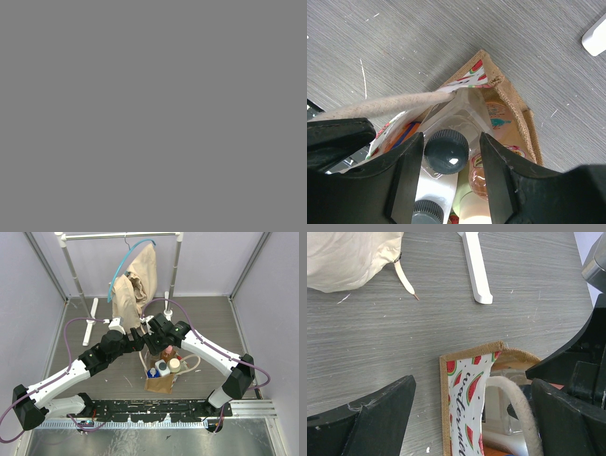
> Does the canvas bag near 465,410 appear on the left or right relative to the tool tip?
left
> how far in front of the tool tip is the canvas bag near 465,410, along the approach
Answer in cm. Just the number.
3.7
